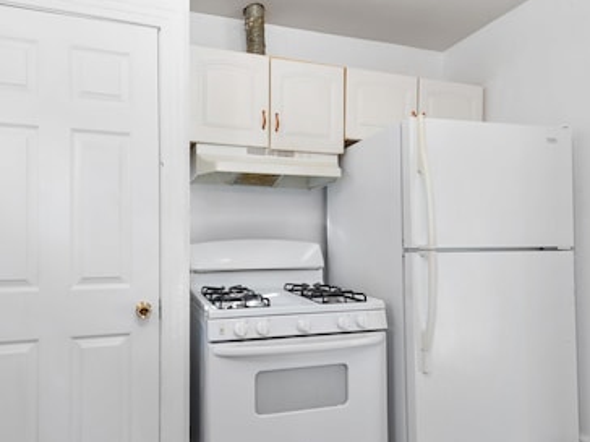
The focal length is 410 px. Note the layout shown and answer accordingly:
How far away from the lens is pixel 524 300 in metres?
1.93

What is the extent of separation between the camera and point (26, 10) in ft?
4.80

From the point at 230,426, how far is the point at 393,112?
187 cm

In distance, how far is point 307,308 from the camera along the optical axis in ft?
5.53

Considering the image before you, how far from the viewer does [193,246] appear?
2153 millimetres

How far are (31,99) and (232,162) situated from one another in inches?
34.2

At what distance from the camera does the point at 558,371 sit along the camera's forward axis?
1.97 metres

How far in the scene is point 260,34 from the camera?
7.61 ft

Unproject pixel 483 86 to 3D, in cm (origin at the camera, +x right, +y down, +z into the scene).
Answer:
(113, -81, 273)

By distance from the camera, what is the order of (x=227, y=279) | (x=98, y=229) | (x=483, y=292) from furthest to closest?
1. (x=227, y=279)
2. (x=483, y=292)
3. (x=98, y=229)

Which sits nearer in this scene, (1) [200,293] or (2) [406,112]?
(1) [200,293]

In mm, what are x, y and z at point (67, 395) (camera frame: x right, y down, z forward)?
(-883, 678, 1425)

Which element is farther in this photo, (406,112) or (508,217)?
(406,112)

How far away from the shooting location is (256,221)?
2457 millimetres

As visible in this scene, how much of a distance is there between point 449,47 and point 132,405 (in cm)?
297

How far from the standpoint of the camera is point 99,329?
58.7 inches

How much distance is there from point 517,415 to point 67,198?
212 cm

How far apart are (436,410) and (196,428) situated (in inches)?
41.1

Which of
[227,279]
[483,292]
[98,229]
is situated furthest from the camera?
[227,279]

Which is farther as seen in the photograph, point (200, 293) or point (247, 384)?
point (200, 293)

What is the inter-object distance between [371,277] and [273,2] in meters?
1.62

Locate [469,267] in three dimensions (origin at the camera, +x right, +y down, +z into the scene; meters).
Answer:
(0.72, 0.21, 1.83)

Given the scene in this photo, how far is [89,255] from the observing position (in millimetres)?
1503
